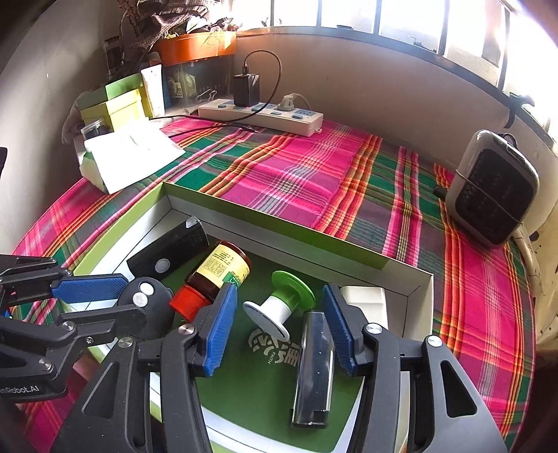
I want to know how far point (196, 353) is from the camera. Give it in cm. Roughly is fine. The depth is 7 cm.
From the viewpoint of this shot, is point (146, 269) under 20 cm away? yes
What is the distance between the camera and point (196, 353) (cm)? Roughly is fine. Its depth is about 7 cm.
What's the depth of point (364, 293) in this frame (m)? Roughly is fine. Approximately 0.13 m.
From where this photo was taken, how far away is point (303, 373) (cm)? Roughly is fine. Looks like 11 cm.
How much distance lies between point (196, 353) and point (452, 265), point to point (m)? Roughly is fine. I get 0.24 m.
